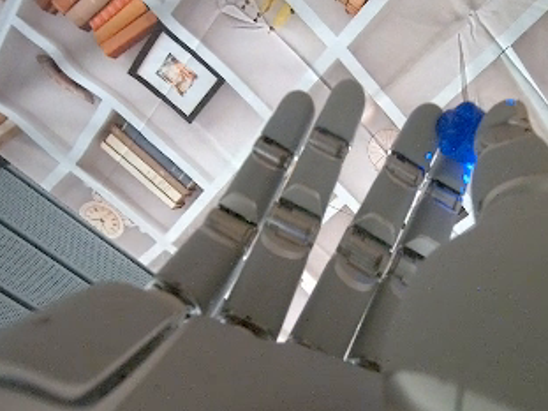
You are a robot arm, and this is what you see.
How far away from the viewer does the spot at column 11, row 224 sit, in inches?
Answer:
Somewhere near 58.2 in.
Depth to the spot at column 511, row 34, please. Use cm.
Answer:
The spot at column 511, row 34 sits about 49.4 cm away.
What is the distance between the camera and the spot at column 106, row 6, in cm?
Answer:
The depth is 63.0 cm.
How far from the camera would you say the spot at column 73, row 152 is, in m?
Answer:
0.747 m, roughly.
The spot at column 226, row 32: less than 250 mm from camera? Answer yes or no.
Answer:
no
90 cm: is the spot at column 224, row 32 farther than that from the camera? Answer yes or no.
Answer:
no
